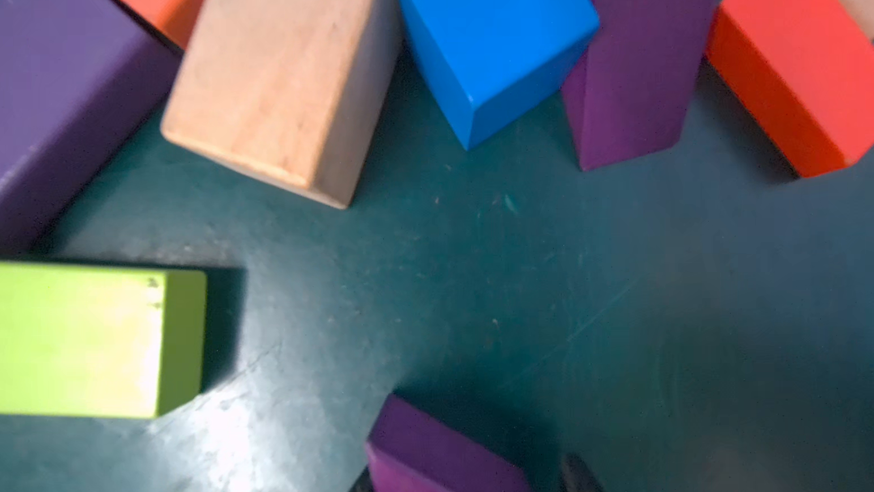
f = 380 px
Q: my fingertips and the purple brick near (45, 83), less than 9 cm apart? (Y/N)
A: N
